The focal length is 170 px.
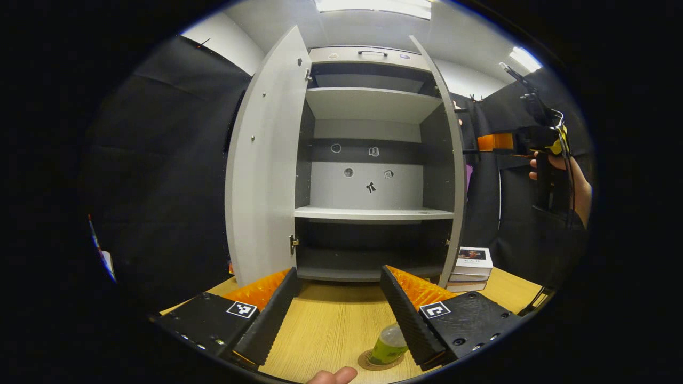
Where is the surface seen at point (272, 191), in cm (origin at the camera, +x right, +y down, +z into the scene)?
(-12.6, -0.8, 29.5)

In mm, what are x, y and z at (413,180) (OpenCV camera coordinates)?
(309, -72, 680)

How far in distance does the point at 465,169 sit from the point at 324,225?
0.538 metres

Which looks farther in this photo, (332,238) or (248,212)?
(332,238)

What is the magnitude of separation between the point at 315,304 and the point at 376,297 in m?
0.202

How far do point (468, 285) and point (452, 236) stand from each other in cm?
27.1

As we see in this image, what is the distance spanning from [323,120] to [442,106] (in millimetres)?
491

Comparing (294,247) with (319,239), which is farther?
(319,239)

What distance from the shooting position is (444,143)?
0.462 m

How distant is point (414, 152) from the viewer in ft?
2.214

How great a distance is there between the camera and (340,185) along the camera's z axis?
68.7cm

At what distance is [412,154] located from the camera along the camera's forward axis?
675 millimetres

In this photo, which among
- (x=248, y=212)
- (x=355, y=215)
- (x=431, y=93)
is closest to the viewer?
(x=248, y=212)

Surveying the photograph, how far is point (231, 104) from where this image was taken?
768 millimetres

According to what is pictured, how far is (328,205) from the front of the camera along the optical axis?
2.269 ft

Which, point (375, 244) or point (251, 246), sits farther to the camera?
point (375, 244)

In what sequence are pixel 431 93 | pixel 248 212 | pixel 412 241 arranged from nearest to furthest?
pixel 248 212 < pixel 431 93 < pixel 412 241

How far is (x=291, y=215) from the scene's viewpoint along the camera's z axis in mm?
395

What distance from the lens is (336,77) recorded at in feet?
1.784

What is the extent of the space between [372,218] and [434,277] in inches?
12.49

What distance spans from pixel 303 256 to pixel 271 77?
584 mm

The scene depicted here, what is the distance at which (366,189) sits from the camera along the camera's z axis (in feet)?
2.251

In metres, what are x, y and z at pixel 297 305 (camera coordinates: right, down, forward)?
(-0.131, 0.376, 0.399)
